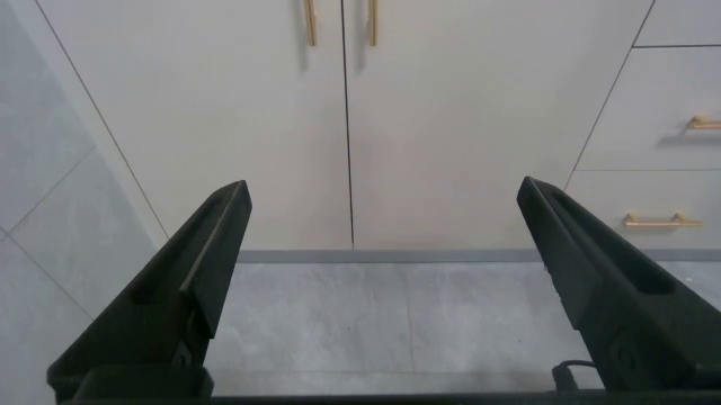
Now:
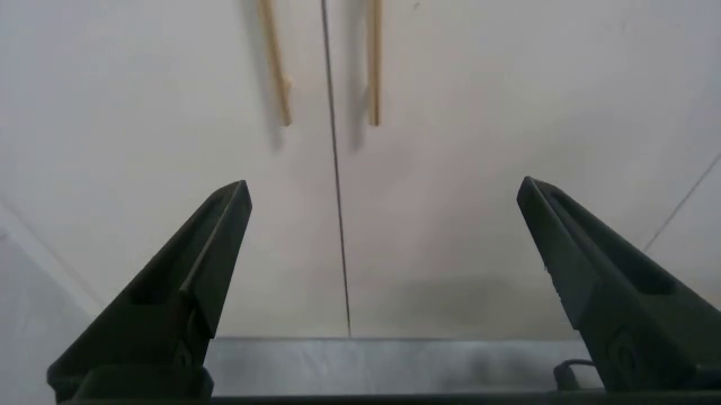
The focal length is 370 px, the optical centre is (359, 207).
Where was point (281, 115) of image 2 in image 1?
[309, 36]
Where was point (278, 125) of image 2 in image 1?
[306, 44]
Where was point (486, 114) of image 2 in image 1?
[445, 41]
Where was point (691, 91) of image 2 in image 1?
[579, 26]
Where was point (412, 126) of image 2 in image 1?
[396, 50]
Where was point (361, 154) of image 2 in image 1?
[362, 72]
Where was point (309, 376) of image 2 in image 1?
[319, 287]
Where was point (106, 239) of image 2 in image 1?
[177, 143]
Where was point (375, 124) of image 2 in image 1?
[371, 45]
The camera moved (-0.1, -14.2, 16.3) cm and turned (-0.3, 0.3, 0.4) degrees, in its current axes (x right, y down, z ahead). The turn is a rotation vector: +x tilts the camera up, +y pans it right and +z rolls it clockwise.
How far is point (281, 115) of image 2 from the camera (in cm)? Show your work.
In image 1: (309, 36)
Lens distortion: small
With the camera's turn undone = (309, 36) rotated by (0.3, -0.3, -0.4) degrees = (306, 34)
Shift in y = 34 - 115 = -81 px
Pixels from centre = 34 - 207 = -173 px
Depth = (focal length · move down - pixels from centre · move ahead) / shift = (370 · (-14.2) - (-173) · 16.3) / (-81) = (-5254 - (-2819.9)) / (-81) = -2434.1 / (-81) = 30.1 cm
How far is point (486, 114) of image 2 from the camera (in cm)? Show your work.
In image 1: (445, 41)
Lens distortion: small
With the camera's turn undone = (445, 41) rotated by (0.3, -0.3, -0.4) degrees = (442, 38)
Shift in y = 38 - 114 = -76 px
Pixels from centre = 38 - 207 = -169 px
Depth = (focal length · move down - pixels from centre · move ahead) / shift = (370 · (-14.2) - (-169) · 16.3) / (-76) = (-5254 - (-2754.7)) / (-76) = -2499.3 / (-76) = 32.9 cm
